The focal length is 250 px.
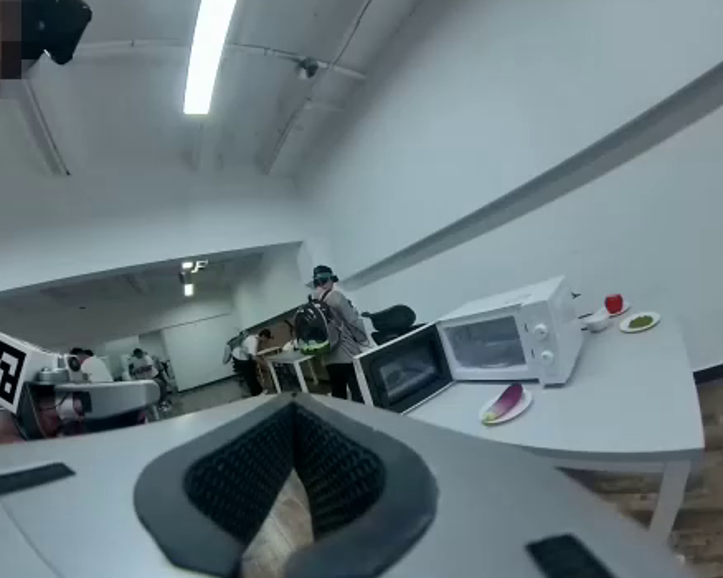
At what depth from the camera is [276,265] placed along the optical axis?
14.126ft

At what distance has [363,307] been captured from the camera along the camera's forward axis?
10.178 ft

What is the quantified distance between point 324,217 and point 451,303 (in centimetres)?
180.0

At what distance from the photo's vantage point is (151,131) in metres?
1.714

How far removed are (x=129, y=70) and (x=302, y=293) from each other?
11.454 feet

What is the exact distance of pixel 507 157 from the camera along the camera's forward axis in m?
1.449

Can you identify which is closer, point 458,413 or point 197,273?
point 458,413

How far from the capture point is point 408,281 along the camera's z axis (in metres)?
2.491

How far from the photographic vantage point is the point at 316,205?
121.69 inches

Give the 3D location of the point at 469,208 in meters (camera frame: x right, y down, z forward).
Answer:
(0.789, -0.556, 1.748)

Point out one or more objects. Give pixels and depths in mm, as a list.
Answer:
- eggplant (502, 402): 657 mm

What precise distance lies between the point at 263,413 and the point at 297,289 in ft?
12.917

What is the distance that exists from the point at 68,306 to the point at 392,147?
21.970ft

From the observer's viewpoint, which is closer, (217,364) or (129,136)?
(129,136)

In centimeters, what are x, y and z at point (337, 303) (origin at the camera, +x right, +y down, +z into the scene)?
(-19.7, 11.8, 208.9)

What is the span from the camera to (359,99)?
2.125m

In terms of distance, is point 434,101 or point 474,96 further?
point 434,101

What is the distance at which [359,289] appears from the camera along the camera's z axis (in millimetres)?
3086
